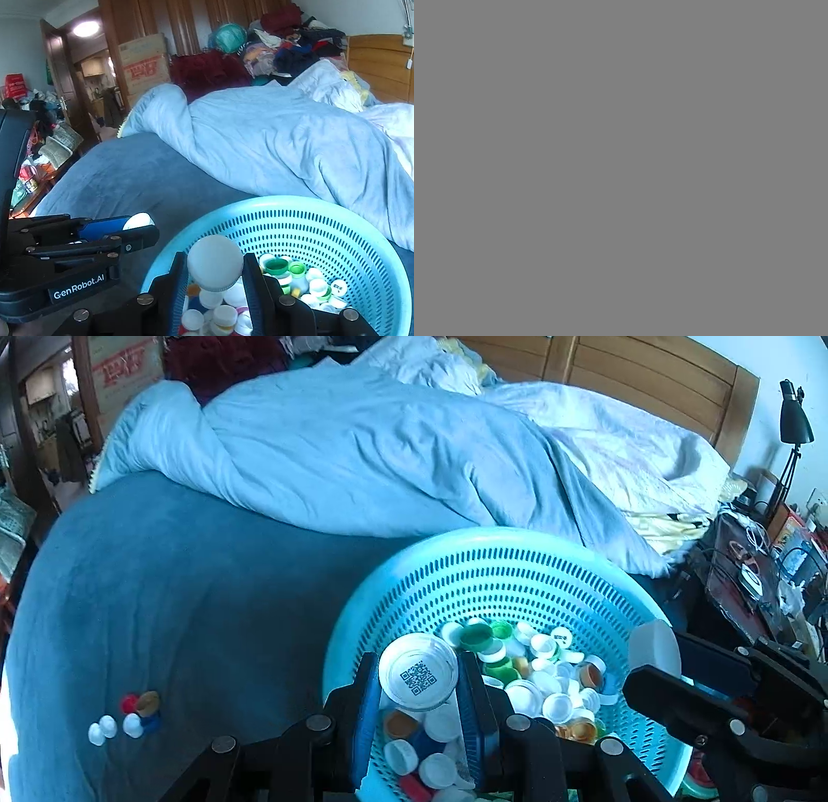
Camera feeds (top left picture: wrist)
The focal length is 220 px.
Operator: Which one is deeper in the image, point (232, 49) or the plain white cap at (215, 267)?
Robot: Point (232, 49)
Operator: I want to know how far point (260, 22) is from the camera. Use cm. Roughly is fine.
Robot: 162 cm
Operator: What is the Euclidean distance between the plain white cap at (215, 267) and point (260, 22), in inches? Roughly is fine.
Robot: 84 in
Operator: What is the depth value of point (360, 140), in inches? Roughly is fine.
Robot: 18 in
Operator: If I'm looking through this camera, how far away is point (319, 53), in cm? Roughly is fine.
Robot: 123 cm
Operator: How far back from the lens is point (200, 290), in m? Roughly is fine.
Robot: 0.27 m
